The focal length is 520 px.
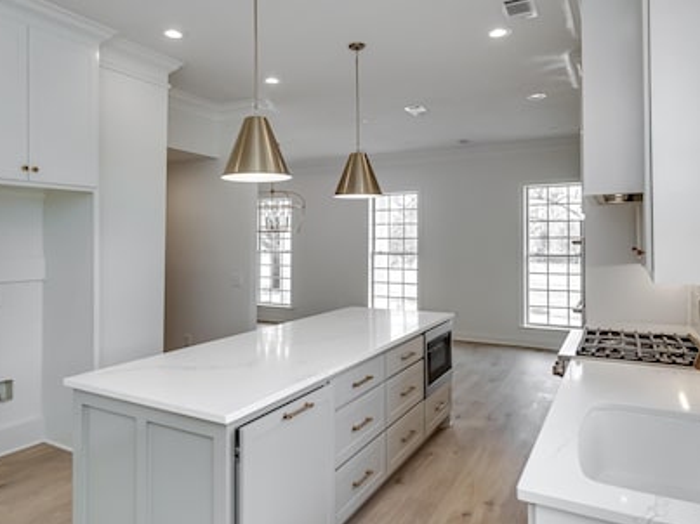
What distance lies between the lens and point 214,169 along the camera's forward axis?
5.05 meters

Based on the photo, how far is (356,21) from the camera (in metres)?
3.12

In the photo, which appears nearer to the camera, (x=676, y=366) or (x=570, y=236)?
(x=676, y=366)

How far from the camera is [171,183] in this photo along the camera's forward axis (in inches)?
209

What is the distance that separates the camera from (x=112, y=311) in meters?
3.45

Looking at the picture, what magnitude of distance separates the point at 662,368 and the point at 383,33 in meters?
2.44

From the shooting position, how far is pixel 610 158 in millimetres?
2294

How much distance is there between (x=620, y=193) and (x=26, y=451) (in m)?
3.86

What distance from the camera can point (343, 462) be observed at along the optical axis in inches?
99.1

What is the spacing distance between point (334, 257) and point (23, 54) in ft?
20.1

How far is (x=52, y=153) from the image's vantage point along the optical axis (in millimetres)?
2934

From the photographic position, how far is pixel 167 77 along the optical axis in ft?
12.6

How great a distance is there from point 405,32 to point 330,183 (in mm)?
5321

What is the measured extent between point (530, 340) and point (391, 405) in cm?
472

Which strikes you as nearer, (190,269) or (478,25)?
(478,25)

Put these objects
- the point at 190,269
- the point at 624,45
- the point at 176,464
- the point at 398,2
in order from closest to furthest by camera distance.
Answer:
the point at 176,464 < the point at 624,45 < the point at 398,2 < the point at 190,269

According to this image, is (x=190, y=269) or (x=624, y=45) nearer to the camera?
(x=624, y=45)

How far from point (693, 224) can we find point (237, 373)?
1785mm

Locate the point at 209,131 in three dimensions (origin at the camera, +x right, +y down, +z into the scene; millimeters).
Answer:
(-1376, -1273, 4949)

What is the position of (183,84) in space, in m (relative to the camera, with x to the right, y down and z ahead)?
(-1.41, -1.49, 4.26)

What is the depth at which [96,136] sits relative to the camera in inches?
125

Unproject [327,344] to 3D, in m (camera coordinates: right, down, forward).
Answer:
(-0.13, 0.45, 2.82)

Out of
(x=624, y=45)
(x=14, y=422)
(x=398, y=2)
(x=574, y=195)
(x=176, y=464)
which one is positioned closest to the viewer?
(x=176, y=464)
